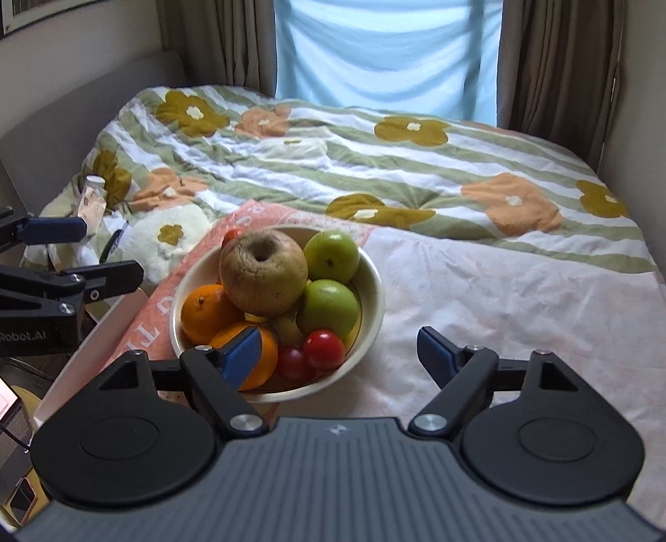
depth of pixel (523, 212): 67.7 cm
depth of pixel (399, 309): 29.5 cm
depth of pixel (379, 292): 26.9 cm
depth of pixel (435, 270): 32.7 cm
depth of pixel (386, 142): 94.8 cm
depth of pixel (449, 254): 34.1 cm
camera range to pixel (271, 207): 42.0 cm
